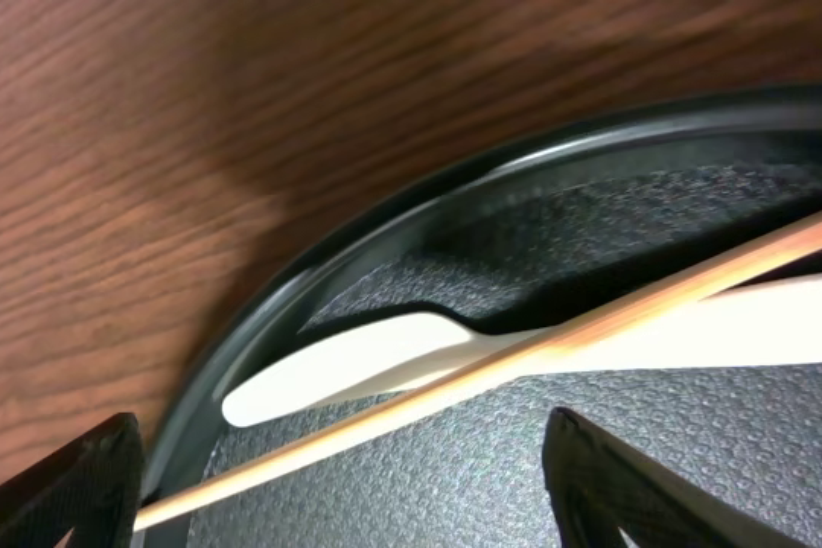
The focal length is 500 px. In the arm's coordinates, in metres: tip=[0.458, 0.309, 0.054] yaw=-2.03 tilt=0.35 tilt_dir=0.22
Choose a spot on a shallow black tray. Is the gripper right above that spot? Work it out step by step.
Shallow black tray: at (582, 210)
Where the gripper would land: (379, 364)
Gap right in the picture ≈ 0.053 m
Gap up in the picture ≈ 0.045 m
Picture right, in the arm's axes = (cos(yaw), sin(yaw)) = (cos(-2.03), sin(-2.03)) = (-0.443, -0.896)
Picture up, in the arm's axes = (-sin(yaw), cos(yaw)) = (0.896, -0.443)
Move = gap right · picture right + gap up · picture up = 0.053 · (-0.443, -0.896) + 0.045 · (0.896, -0.443) = (0.017, -0.067) m
Goal = tip + move = (0.458, 0.309) + (0.017, -0.067) = (0.475, 0.242) m
Length of the move = √(0.017² + (-0.067)²) = 0.069 m
Lined up (within 0.02 m)? 0.069 ≥ 0.02, so no
